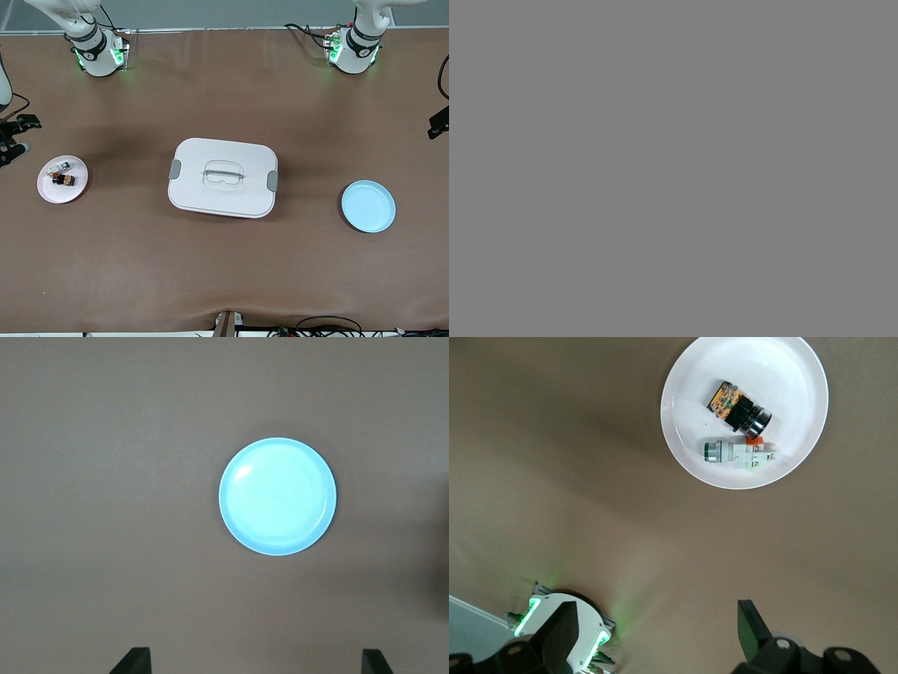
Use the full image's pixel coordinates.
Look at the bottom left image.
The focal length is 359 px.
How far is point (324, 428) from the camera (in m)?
0.57
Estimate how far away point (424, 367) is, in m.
0.56
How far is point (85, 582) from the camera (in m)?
0.60
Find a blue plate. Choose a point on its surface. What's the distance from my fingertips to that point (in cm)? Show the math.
Where the fingertips would meet: at (256, 669), depth ~ 16.4 cm
Blue plate: at (277, 496), depth ~ 57.9 cm
Ahead = object depth - fingertip depth = 57.9 - 16.4 = 41.5 cm
Right of the fingertips ~ 0.9 cm
Down from the fingertips ~ -12.3 cm
Total distance = sqrt(ahead**2 + right**2 + down**2) = sqrt(41.5**2 + 0.9**2 + (-12.3)**2) = 43.3 cm
